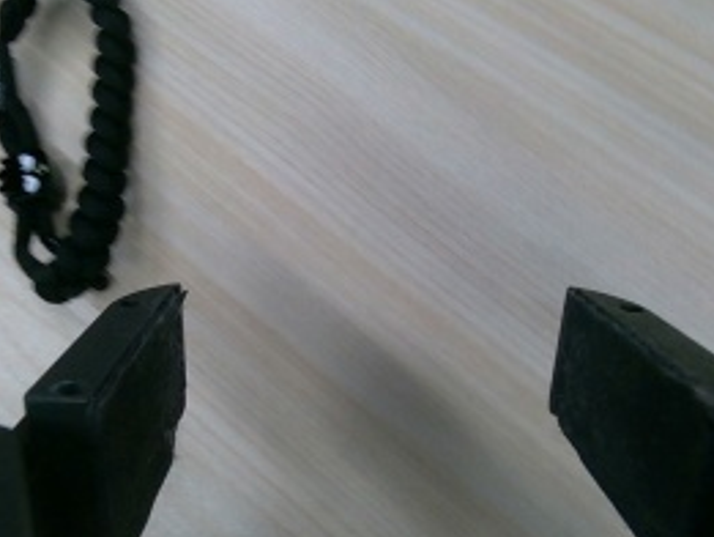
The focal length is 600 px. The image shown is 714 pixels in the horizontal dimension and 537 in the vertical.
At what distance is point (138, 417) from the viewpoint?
74 millimetres

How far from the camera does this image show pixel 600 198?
0.488 feet

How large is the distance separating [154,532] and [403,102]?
119 mm

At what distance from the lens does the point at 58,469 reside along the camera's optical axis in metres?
0.064

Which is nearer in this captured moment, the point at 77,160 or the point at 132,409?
the point at 132,409

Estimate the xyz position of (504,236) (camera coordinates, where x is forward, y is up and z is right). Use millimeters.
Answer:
(146, 7, 35)

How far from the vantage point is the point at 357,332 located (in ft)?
0.463

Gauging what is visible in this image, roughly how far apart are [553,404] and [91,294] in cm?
10.7

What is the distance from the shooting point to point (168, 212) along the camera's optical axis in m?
0.145

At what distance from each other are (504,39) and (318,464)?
115 millimetres

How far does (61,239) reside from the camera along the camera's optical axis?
0.134 metres

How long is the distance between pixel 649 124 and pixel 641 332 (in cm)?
8.9

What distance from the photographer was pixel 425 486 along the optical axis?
0.443 ft

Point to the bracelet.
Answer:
(61,121)

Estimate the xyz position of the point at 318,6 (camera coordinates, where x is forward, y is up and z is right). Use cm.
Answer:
(15.7, 6.9, -1.0)

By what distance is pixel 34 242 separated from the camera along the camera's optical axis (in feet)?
0.461

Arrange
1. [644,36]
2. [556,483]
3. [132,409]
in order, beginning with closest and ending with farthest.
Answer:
[132,409], [556,483], [644,36]

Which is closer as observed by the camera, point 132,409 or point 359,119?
point 132,409
